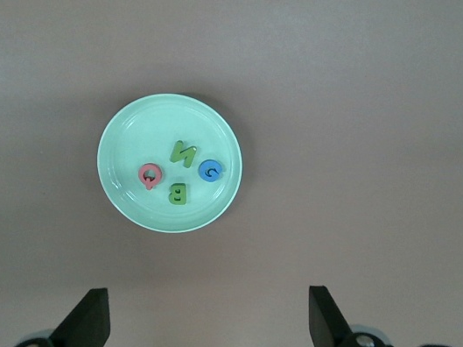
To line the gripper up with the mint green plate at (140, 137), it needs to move 0.11 m left.
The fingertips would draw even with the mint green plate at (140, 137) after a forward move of 0.32 m.
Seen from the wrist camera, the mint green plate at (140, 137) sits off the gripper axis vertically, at 0.07 m up.
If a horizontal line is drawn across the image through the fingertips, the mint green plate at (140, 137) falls above it.
